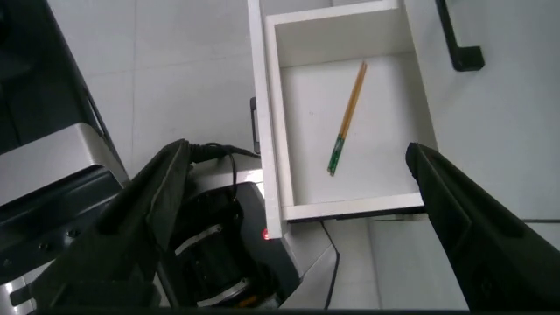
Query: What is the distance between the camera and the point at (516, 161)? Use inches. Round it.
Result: 9 inches
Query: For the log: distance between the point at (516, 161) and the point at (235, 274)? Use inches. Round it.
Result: 25 inches
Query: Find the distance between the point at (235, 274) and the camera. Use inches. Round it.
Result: 28 inches
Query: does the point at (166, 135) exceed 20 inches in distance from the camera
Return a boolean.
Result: true
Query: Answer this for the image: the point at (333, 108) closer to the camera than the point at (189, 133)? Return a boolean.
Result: true
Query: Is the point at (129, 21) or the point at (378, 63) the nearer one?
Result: the point at (378, 63)
